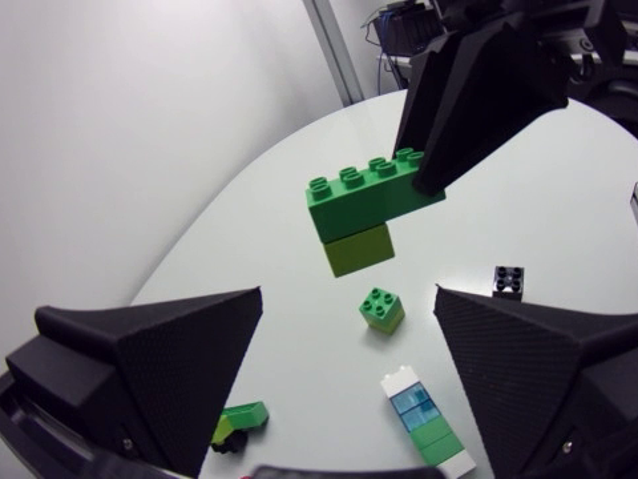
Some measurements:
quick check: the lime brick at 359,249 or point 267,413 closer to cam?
lime brick at 359,249
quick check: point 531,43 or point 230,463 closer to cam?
point 531,43
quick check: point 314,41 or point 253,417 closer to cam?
point 253,417
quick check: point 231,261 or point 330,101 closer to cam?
point 231,261
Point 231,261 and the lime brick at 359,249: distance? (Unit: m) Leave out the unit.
0.427
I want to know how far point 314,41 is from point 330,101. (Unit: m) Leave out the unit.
0.266
